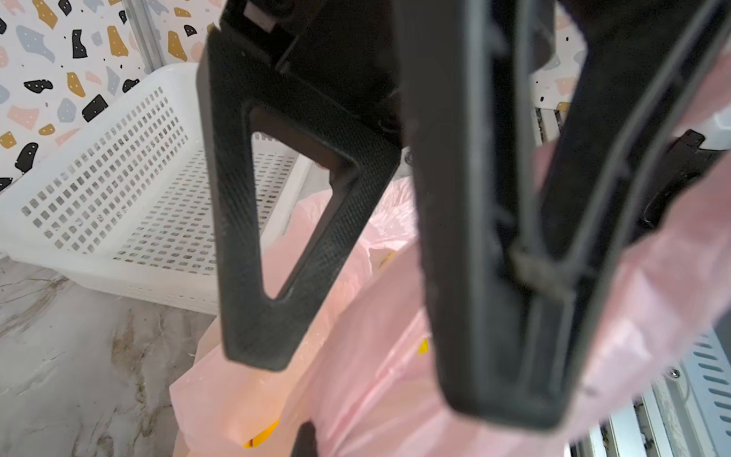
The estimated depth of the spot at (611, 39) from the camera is 7cm.
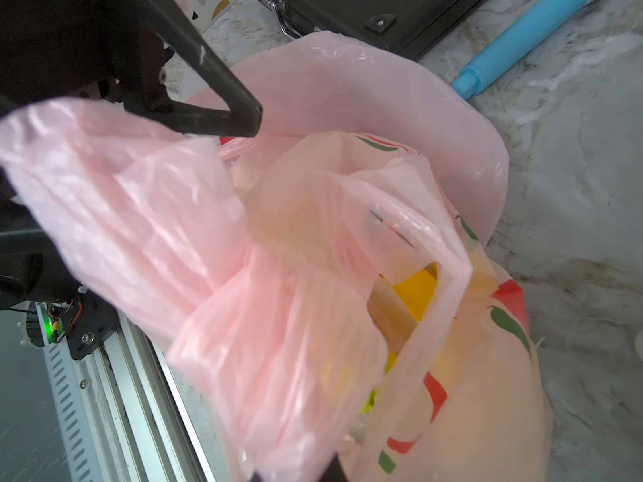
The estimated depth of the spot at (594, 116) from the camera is 29cm.
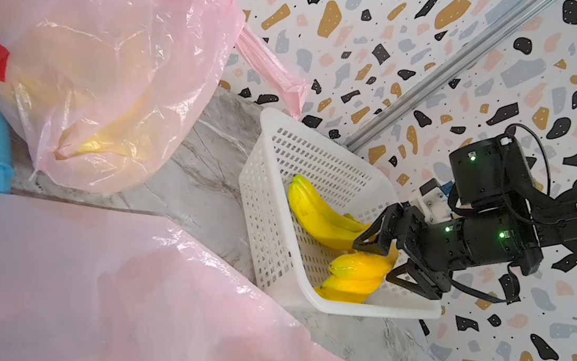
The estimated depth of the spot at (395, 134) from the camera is 89cm.
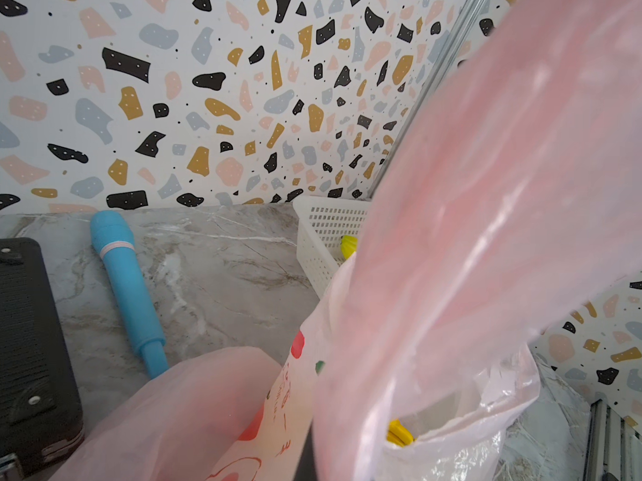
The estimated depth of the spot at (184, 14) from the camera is 41cm.
